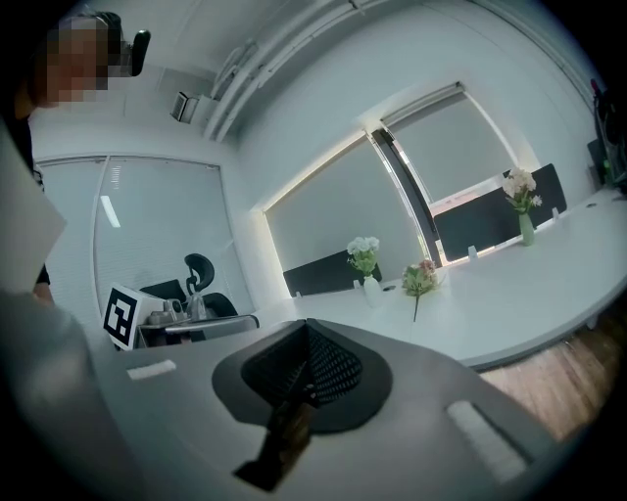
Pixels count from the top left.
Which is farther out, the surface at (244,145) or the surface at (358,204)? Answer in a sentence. The surface at (244,145) sits farther back.
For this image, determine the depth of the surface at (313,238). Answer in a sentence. The camera is 1.24 m from the surface at (313,238).
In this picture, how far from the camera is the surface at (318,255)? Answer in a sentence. It's roughly 1.23 m from the lens.
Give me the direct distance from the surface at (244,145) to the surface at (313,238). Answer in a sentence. It's about 1.50 m.
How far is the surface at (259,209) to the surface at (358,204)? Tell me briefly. Straight line: 1.08 m.
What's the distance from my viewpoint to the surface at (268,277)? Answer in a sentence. It's 1.43 m away.
